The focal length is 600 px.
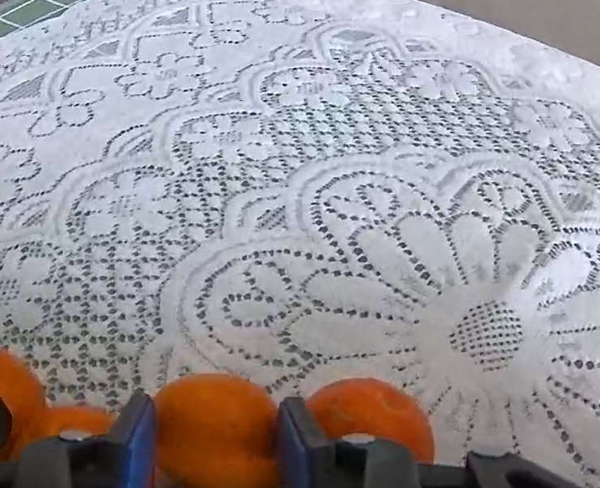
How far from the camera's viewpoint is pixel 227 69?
389 millimetres

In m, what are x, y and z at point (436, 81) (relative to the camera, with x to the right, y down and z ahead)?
(0.090, -0.105, 0.377)

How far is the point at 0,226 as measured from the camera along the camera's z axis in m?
0.280

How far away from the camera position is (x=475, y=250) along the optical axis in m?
0.266

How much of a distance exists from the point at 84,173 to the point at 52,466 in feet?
0.825

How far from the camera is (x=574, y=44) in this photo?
43.6 cm

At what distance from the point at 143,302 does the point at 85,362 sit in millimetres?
36

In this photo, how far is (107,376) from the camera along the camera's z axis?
0.716 ft

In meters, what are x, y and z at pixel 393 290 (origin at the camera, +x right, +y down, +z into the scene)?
(0.039, 0.019, 0.250)

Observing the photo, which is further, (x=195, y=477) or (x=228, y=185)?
(x=228, y=185)

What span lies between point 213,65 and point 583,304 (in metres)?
0.277

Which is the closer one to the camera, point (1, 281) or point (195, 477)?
point (195, 477)

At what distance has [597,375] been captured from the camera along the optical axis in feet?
0.709

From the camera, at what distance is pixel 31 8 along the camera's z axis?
1.642 ft

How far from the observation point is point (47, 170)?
0.314m

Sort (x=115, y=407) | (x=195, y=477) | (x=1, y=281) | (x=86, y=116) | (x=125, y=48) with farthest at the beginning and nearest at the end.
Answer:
(x=125, y=48), (x=86, y=116), (x=1, y=281), (x=115, y=407), (x=195, y=477)

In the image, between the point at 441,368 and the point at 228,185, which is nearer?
the point at 441,368

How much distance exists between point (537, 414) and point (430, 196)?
124mm

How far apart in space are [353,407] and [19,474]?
0.319ft

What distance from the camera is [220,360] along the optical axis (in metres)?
0.224

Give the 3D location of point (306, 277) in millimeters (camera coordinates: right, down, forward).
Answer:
(3, 14, 255)

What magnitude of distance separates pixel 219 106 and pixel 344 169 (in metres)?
0.094

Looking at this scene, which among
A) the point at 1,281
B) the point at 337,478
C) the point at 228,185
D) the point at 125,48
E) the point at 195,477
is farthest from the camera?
the point at 125,48
